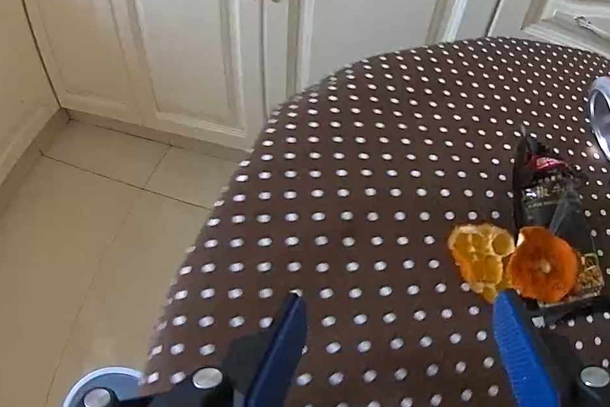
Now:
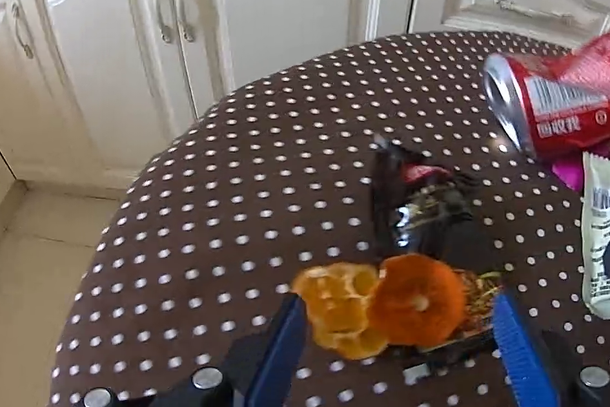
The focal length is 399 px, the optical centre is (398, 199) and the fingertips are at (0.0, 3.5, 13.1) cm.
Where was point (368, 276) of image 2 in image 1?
[505, 239]
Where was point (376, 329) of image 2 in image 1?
[512, 282]
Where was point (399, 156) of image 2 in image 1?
[532, 146]
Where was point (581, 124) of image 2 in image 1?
out of view
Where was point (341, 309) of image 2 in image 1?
[482, 263]
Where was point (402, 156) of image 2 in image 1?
[534, 146]
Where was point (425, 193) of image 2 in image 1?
[553, 180]
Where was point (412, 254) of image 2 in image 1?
[539, 227]
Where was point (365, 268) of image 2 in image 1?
[504, 232]
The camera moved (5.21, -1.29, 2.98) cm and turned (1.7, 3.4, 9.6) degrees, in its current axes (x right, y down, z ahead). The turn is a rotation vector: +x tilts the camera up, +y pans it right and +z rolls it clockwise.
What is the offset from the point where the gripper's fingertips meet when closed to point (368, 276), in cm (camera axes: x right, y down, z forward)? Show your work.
In image 1: (505, 239)
Lens distortion: small
Corrected for the turn = (505, 239) rotated by (-1.7, -3.4, -9.6) degrees = (486, 234)
Shift in x = 486 - 368 = 118 px
Pixels from centre = 486 - 398 = 88 px
Depth = (focal length * move right - pixels from centre * move ahead) / shift = (399 * 5.21 - 88 * 2.98) / 118 = (2078.79 - 262.24) / 118 = 1816.55 / 118 = 15.4 cm
Right of the camera = (x - centre x) * depth / focal length = (368 - 398) * 15.4 / 399 = -1.2 cm
Down from the camera = (y - centre y) * depth / focal length = (276 - 199) * 15.4 / 399 = 3.0 cm
Offset = (right, down, depth) - fingertips = (-1.2, 3.0, 15.4) - (0.0, 3.5, 13.1) = (-1.2, -0.5, 2.3) cm
Between the fingers? no
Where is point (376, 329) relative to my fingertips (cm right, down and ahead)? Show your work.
In image 1: (512, 282)
Lens distortion: small
Corrected for the turn = (512, 282) rotated by (-1.7, -3.4, -9.6) degrees = (500, 275)
Shift in x = 500 - 376 = 124 px
Pixels from centre = 500 - 398 = 102 px
Depth = (focal length * move right - pixels from centre * move ahead) / shift = (399 * 5.21 - 102 * 2.98) / 124 = (2078.79 - 303.96) / 124 = 1774.83 / 124 = 14.3 cm
Right of the camera ≈ -0.8 cm
Down from the camera ≈ 4.9 cm
Offset = (right, down, depth) - fingertips = (-0.8, 4.9, 14.3) - (0.0, 3.5, 13.1) = (-0.8, 1.4, 1.2) cm
Between the fingers? maybe
